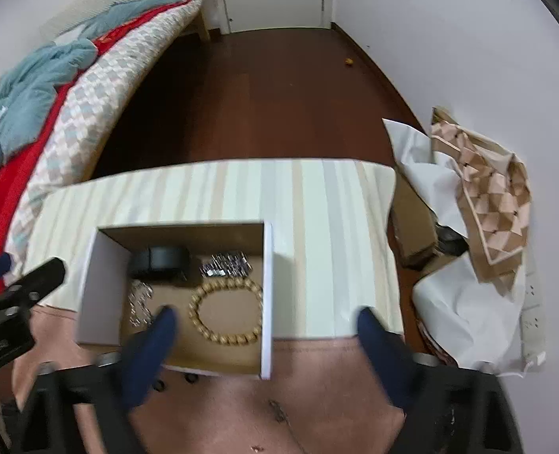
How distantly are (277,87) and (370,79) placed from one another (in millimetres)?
569

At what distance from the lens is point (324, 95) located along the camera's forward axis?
1.093m

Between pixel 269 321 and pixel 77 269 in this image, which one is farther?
pixel 77 269

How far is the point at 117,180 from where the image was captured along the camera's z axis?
312 mm

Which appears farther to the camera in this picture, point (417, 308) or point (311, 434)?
point (417, 308)

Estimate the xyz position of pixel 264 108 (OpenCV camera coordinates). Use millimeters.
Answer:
(-66, -558, 1046)

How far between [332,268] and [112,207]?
0.307 m

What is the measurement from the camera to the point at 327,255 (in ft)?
0.833

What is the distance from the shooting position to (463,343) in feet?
1.351

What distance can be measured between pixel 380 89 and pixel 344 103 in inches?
12.28

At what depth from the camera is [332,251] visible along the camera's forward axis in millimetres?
256

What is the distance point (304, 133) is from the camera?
3.160 feet

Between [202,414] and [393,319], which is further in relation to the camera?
[393,319]

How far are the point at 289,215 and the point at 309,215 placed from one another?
0.022 metres

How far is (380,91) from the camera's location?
1.129 metres

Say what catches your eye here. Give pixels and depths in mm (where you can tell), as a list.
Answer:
- striped board (327, 230): 266 mm
- pink worktop (307, 369): 204 mm
- patterned bag (485, 210)
- thin chain (277, 411)

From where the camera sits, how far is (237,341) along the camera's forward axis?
0.213m

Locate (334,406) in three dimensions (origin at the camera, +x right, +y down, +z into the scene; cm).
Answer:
(5.6, 17.2, 18.5)
